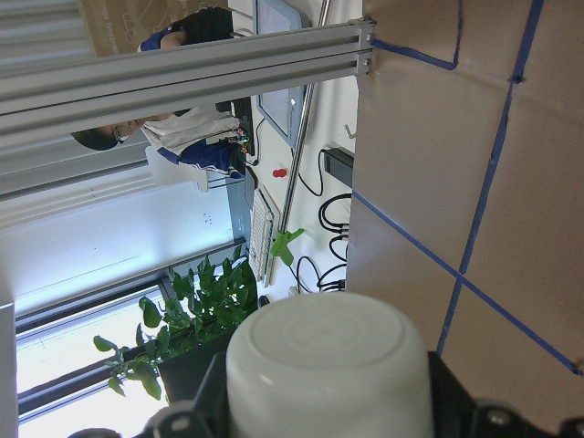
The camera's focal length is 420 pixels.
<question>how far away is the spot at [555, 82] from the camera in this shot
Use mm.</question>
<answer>I'd estimate 365 mm.</answer>
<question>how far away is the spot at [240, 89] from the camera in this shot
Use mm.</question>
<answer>I'd estimate 489 mm.</answer>
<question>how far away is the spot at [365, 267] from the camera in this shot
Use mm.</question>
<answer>I'd estimate 752 mm.</answer>
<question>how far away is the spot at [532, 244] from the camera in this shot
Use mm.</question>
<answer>I'd estimate 435 mm.</answer>
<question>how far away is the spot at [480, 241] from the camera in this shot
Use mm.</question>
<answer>I'd estimate 495 mm.</answer>
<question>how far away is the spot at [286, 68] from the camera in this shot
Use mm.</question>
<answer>I'd estimate 503 mm.</answer>
